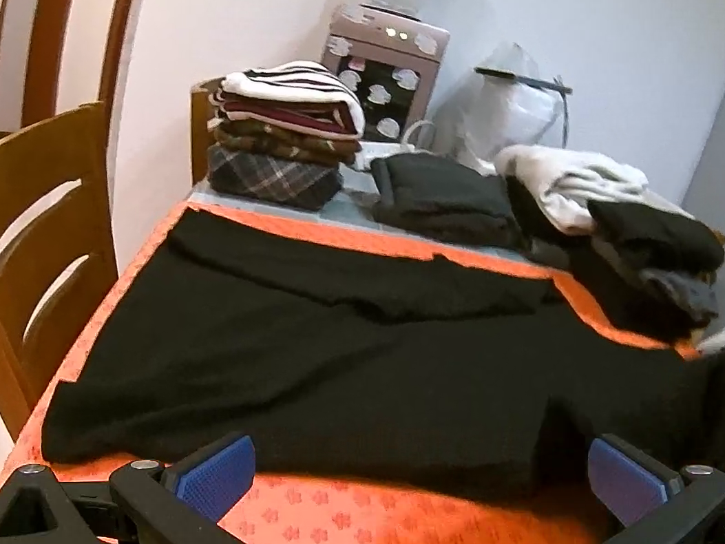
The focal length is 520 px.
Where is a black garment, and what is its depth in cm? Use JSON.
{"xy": [436, 197], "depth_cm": 78.8}
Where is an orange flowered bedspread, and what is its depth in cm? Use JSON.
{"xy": [321, 526], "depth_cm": 29.8}
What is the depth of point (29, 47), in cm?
239.9
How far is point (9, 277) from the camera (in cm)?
42.7
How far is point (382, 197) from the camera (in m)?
0.795
